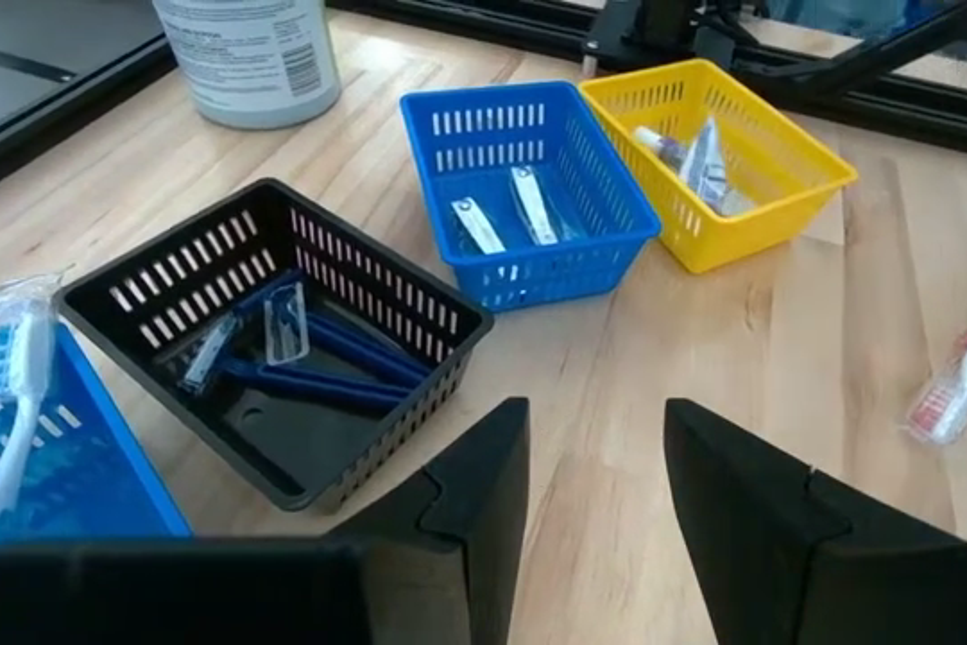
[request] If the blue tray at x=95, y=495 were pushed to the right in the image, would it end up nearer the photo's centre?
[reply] Yes.
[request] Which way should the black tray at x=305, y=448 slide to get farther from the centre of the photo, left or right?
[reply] Left.
